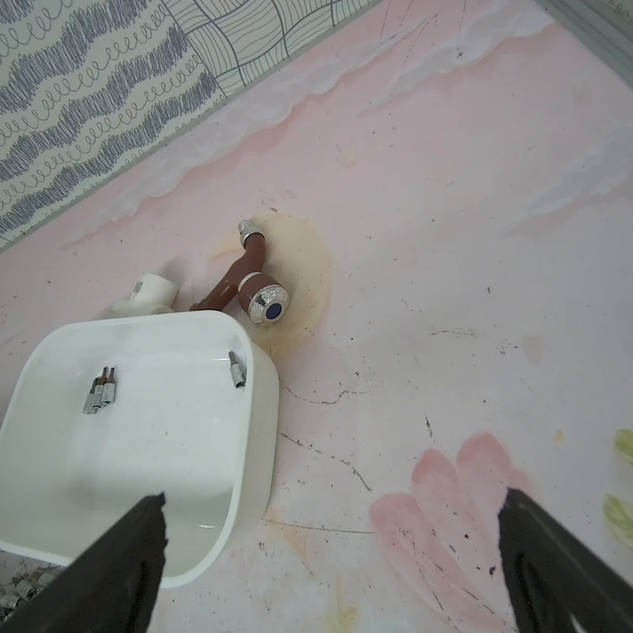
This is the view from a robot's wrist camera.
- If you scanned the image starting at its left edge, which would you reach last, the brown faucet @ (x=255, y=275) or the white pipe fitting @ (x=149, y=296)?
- the brown faucet
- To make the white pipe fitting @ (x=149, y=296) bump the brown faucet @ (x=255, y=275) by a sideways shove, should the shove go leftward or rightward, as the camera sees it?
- rightward
